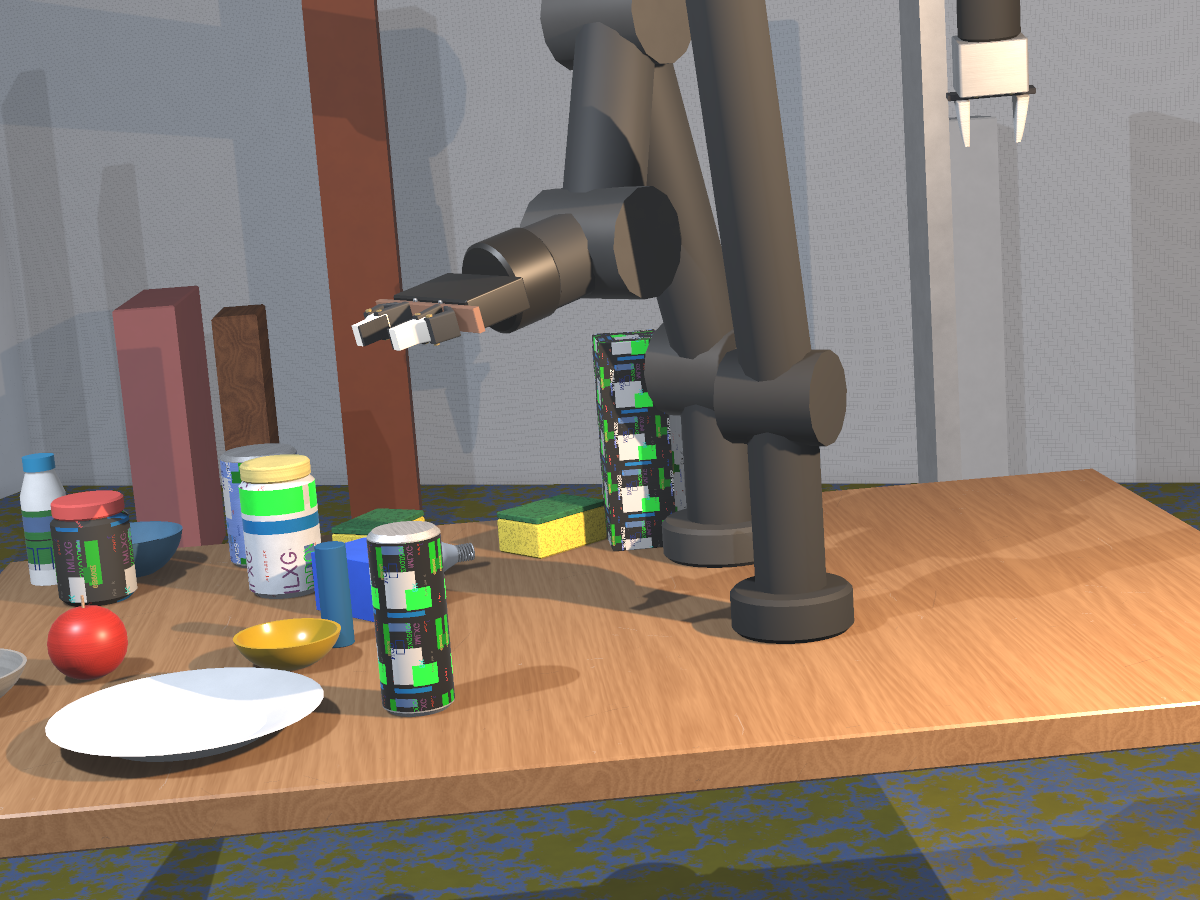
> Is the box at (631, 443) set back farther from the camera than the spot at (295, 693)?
Yes
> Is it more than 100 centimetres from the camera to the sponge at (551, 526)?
Yes
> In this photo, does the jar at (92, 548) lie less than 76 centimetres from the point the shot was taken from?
No
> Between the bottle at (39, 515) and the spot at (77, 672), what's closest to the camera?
The spot at (77, 672)
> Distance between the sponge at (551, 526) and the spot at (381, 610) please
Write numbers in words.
Forty-seven centimetres
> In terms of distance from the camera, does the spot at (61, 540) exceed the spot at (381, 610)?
Yes
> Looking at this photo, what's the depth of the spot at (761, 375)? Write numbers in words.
One hundred forty-nine centimetres
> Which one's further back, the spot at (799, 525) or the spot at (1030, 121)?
The spot at (1030, 121)
